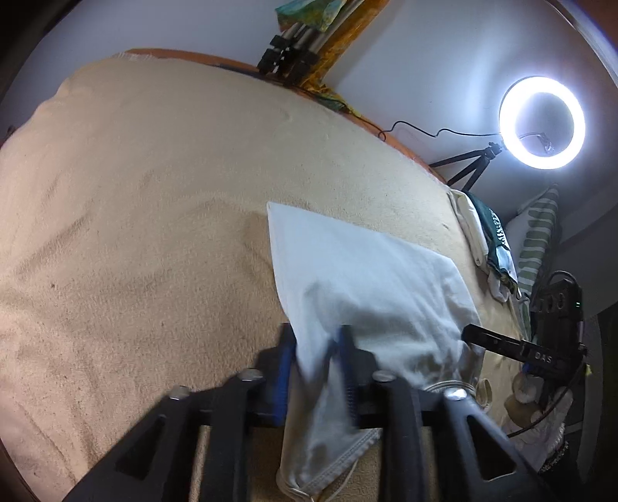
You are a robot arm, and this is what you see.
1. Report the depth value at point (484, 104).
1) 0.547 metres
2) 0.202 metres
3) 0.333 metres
3)
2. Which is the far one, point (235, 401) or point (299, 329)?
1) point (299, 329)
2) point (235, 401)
1)
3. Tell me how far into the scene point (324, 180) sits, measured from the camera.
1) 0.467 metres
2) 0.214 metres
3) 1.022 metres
2)
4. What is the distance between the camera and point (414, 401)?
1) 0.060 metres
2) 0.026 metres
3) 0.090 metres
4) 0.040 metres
1)
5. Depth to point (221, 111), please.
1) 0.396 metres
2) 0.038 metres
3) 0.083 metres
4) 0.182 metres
4)
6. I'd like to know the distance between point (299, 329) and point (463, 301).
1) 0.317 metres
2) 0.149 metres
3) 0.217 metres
3)
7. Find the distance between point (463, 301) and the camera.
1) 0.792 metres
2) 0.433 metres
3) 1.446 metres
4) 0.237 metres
4)
